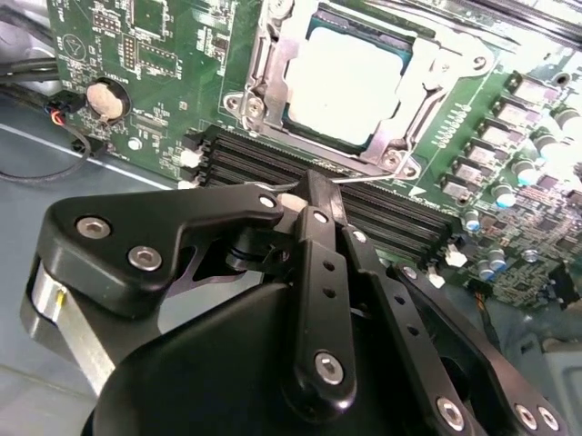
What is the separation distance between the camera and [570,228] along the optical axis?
18.1cm

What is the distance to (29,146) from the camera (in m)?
0.211

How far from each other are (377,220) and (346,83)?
0.081 m

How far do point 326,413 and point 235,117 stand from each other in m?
0.154

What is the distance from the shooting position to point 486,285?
0.218 meters

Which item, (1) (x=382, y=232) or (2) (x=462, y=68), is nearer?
(2) (x=462, y=68)

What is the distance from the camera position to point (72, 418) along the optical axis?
0.413 ft

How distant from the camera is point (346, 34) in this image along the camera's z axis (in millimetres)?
142

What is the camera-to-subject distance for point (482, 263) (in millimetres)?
205

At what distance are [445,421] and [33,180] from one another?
0.704ft

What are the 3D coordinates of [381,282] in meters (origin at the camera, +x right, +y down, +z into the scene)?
(0.025, 0.019, 0.100)

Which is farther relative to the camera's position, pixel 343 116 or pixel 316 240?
pixel 343 116

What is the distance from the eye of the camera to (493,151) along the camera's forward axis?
0.521 feet

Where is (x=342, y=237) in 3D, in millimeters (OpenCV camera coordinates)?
(18, 8, 127)

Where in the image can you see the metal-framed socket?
(265,86)

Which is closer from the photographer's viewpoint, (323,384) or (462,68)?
(323,384)

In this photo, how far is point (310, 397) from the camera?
0.060 m

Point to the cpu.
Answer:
(350, 76)

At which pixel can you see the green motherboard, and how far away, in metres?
(165, 82), 0.181 metres

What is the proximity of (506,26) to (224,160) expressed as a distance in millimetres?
140
